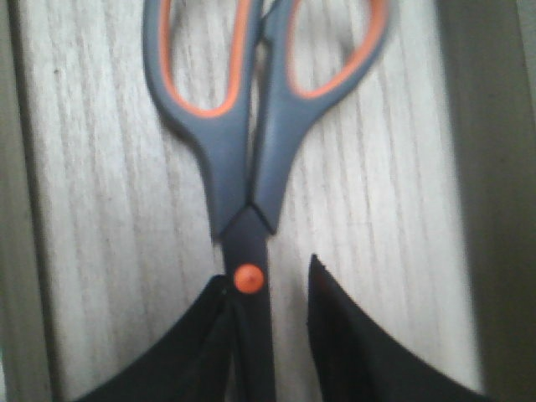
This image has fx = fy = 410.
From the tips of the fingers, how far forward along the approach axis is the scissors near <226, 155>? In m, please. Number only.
0.043
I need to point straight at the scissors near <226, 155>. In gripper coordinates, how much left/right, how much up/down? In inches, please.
left 0.7 / up 1.2
